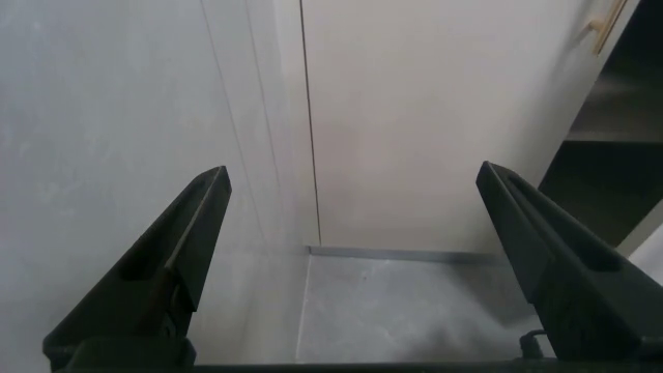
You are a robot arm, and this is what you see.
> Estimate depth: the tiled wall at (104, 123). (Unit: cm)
I'd estimate 14.4 centimeters.
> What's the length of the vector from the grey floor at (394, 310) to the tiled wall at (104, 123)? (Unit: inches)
Roughly 28.8 inches in a straight line.
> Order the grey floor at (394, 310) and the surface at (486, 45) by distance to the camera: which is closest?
The surface at (486, 45) sits closer.
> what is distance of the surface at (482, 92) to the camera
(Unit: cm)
About 47.7 centimeters from the camera.
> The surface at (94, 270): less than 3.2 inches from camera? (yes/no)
No
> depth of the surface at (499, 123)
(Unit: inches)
Depth: 20.2 inches.
